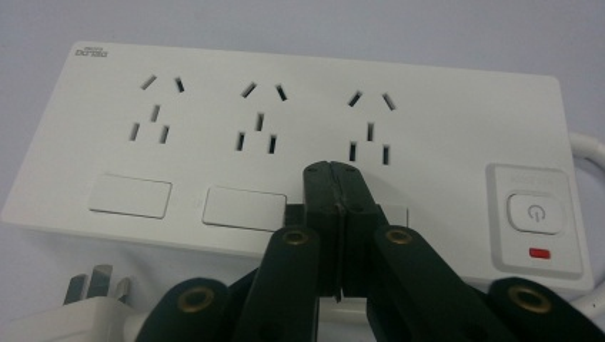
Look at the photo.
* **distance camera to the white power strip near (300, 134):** 4.8 inches
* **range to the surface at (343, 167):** 3.8 inches
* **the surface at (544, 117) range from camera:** 4.7 inches
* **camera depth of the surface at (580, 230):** 4.2 inches
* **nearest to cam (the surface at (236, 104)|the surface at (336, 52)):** the surface at (236, 104)
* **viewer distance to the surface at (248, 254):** 4.3 inches
